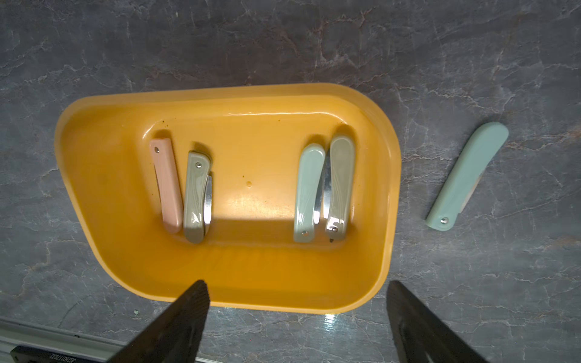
Q: what's the in-plane offset to the pale green fruit knife @ <485, 142> from the tool tip's line
Options: 0.155 meters to the right, 0.036 meters up | 0.155 meters to the right, 0.036 meters down | 0.155 meters to the left, 0.036 meters up | 0.155 meters to the left, 0.036 meters down
A: 0.155 meters to the right, 0.036 meters up
Q: What's the along-axis gap between the gripper tips and the pale green fruit knife @ <485, 142>?
Options: 0.166 meters | 0.277 meters | 0.100 meters
A: 0.100 meters
